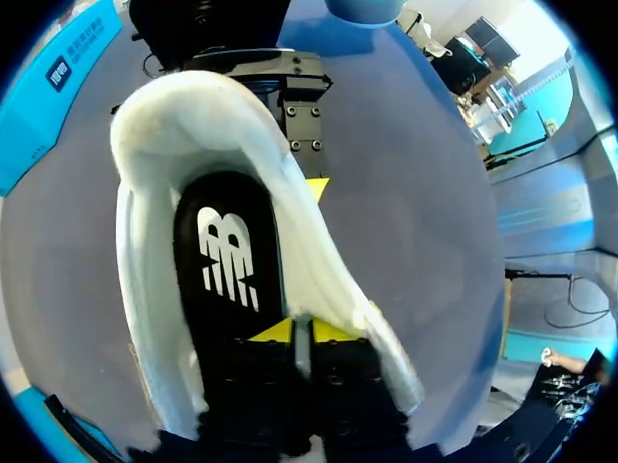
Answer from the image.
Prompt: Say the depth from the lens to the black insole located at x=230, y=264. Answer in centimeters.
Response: 10.8

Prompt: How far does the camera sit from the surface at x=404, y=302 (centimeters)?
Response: 17.7

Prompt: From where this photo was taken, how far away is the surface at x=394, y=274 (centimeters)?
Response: 17.9

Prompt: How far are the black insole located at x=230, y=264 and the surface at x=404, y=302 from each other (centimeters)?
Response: 15.7

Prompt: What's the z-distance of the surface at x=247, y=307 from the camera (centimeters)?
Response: 10.8

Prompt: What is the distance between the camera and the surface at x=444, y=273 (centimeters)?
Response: 19.3

